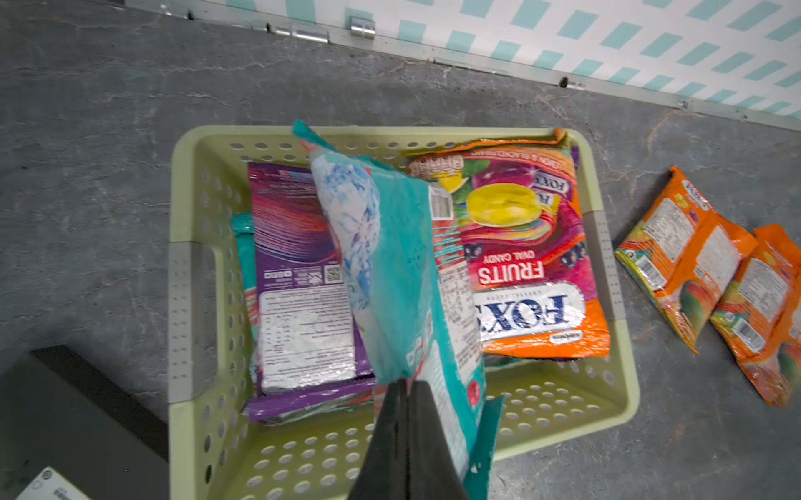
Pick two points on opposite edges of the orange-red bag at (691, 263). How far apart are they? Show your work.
Real size ~ 12.9 cm
Edge pixels: (635, 226), (726, 286)
Apparent size = sqrt((726 - 635)**2 + (286 - 226)**2) = 109 px
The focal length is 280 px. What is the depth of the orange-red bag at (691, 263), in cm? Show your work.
Depth = focal length * real size / apparent size = 280 * 12.9 / 109 = 33.1 cm
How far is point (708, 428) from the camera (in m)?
0.313
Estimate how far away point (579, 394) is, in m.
0.228
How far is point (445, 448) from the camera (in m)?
0.066
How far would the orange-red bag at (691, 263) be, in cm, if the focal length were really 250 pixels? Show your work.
Depth = focal length * real size / apparent size = 250 * 12.9 / 109 = 29.6 cm
